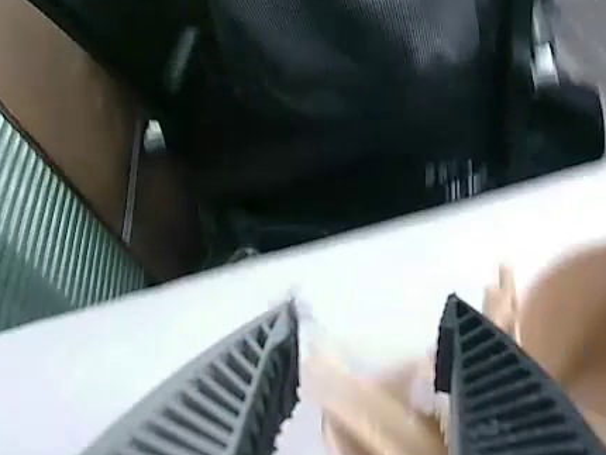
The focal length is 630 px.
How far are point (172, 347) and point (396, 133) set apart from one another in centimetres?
38.9

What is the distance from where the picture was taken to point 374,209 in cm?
78.3

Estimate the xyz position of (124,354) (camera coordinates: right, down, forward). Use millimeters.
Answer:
(-127, 91, 469)

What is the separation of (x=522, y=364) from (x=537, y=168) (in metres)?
0.701

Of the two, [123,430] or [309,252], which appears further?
[309,252]

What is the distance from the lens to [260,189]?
78.4 cm

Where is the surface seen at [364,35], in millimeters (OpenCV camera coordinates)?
(61, -191, 627)

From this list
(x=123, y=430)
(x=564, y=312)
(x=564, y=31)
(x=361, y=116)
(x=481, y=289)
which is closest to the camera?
(x=123, y=430)

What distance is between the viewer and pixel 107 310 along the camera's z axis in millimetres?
499

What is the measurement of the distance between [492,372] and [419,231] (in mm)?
357

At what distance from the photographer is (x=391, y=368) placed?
0.400 m

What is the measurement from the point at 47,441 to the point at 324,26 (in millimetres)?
432

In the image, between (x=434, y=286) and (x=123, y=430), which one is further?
(x=434, y=286)

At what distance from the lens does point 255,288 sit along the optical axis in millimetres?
470

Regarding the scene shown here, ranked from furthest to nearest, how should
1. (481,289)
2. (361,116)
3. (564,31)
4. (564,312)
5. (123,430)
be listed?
(564,31)
(361,116)
(481,289)
(564,312)
(123,430)

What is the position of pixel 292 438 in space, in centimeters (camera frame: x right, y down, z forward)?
(-0.6, 12.8, 39.2)

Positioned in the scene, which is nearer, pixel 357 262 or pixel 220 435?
pixel 220 435

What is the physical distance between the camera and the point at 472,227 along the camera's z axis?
1.457 feet

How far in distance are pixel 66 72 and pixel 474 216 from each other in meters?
0.864

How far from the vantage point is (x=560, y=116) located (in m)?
0.724

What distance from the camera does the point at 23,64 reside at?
38.27 inches

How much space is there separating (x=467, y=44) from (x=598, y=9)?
1139mm

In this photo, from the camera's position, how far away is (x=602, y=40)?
4.925 feet
